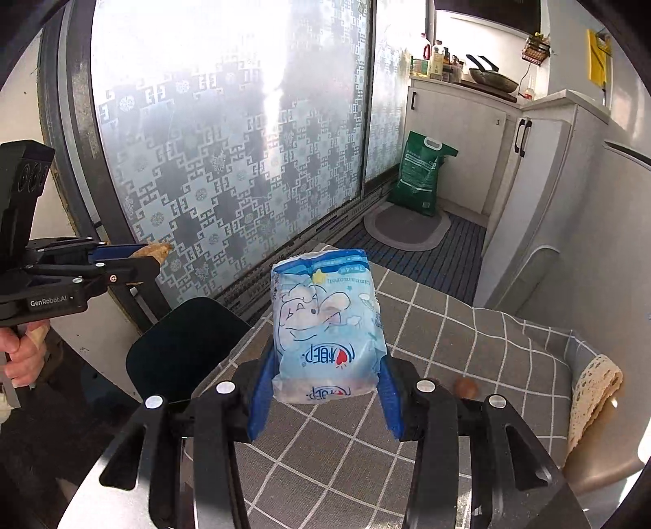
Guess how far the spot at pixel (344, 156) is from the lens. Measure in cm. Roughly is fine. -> Close to 85 cm.
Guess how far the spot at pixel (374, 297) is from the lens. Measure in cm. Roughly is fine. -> Close to 12 cm.
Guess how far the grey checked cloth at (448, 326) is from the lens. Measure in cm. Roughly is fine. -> Close to 19 cm.
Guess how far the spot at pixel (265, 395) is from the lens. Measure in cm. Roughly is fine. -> Close to 8 cm.
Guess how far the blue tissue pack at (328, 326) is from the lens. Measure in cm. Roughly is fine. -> Close to 11 cm.
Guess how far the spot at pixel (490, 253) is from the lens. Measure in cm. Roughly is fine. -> Close to 74 cm.
